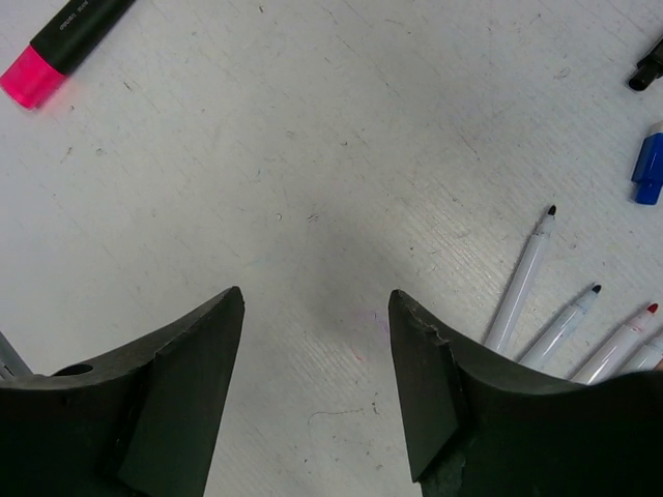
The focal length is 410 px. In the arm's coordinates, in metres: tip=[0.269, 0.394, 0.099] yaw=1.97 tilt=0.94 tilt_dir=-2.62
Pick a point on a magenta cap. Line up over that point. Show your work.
Magenta cap: pixel (29, 81)
Spot straight below the gripper: (344, 290)
Error right in the picture ≈ -0.192 m
Error up in the picture ≈ 0.124 m
Picture right, in the arm's axes = (cos(yaw), sin(yaw)) = (cos(1.97), sin(1.97)) = (-0.389, 0.921)
Picture up, in the arm's axes = (-sin(yaw), cos(yaw)) = (-0.921, -0.389)
Move = error right × picture right + error up × picture up = -0.192 × (-0.389, 0.921) + 0.124 × (-0.921, -0.389) = (-0.040, -0.225) m
Target = tip + move = (0.269, 0.394) + (-0.040, -0.225) = (0.229, 0.169) m
Distance to move = √((-0.040)² + (-0.225)²) = 0.229 m
Lined up before moving (within 0.02 m)? 0.229 ≥ 0.02, so no
